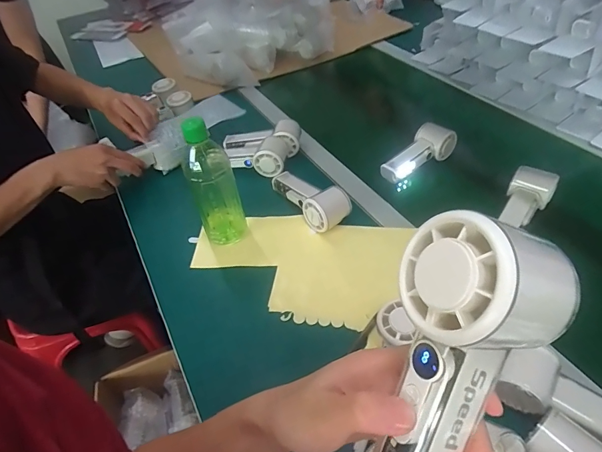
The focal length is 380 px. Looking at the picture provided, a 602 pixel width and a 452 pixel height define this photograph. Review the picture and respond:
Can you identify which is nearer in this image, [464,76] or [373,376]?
[373,376]

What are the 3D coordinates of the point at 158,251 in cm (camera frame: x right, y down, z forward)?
(-22.7, 4.0, 60.9)

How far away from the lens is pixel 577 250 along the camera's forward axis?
109.5cm

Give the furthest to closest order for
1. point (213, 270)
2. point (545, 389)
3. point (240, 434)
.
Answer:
point (213, 270) → point (545, 389) → point (240, 434)

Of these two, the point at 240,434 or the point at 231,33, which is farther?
the point at 231,33

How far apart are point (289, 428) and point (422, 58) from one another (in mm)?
1067

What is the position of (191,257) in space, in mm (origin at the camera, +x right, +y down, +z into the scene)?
(-173, 49, 604)

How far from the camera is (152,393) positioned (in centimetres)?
84.8

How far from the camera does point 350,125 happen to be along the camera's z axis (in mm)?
1147

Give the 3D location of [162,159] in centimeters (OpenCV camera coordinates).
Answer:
(-27.0, -12.9, 74.7)

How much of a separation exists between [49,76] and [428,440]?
918mm

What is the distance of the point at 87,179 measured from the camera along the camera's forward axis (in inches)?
25.85

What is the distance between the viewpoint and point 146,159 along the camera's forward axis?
2.419 ft

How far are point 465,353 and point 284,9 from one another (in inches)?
43.23

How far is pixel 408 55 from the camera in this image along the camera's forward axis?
3.506 ft

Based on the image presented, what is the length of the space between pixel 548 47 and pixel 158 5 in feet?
4.046

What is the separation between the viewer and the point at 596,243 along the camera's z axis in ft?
3.476

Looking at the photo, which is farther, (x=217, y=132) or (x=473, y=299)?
(x=217, y=132)

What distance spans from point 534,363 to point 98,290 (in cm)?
72.0

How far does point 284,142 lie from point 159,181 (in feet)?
0.823

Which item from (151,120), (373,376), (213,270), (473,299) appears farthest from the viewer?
(151,120)

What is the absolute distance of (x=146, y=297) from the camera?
2.517ft

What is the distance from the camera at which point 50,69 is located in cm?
78.2
